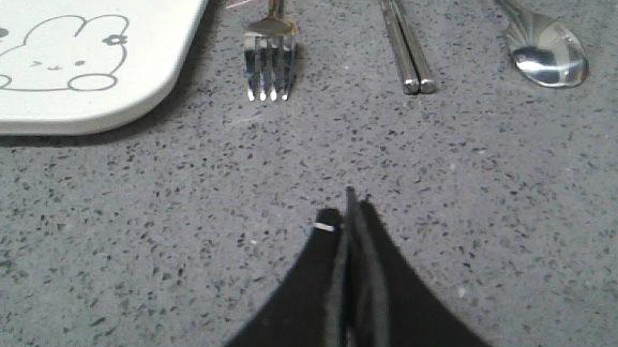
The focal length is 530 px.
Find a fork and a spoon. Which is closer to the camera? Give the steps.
Fork: pixel (270, 36), depth ≈ 23.5 cm
Spoon: pixel (546, 50), depth ≈ 25.9 cm
Comparison: 23.5 < 25.9
Closer to the camera: fork
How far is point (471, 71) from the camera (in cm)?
25.1
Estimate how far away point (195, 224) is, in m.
0.173
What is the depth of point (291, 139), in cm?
20.8
